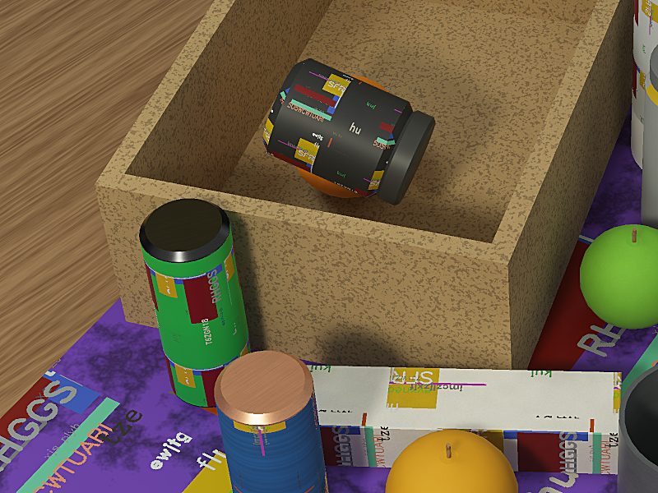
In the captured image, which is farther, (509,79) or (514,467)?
(509,79)

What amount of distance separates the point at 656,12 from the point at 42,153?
0.451 meters

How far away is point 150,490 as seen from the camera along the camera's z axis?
3.816ft

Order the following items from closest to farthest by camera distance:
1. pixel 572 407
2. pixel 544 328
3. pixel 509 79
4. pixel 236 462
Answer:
pixel 236 462 → pixel 572 407 → pixel 544 328 → pixel 509 79

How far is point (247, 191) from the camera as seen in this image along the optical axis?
134.2 cm

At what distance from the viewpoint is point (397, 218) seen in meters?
1.309

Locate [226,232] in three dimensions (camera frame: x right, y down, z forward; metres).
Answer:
(-0.059, -0.008, 1.126)

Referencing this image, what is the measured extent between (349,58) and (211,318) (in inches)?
13.76

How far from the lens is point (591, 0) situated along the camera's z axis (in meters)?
1.421

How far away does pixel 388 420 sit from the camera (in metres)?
1.137

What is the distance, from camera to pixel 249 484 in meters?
1.059

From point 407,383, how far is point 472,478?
10.8 cm

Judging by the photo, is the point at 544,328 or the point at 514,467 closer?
the point at 514,467

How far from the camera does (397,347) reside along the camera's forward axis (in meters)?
1.187

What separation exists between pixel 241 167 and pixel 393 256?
255 millimetres

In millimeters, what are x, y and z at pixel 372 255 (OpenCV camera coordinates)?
(25, 5, 1138)

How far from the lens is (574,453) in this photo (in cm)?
113.1

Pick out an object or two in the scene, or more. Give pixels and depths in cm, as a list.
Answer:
- jar (347, 131): 120.3 cm
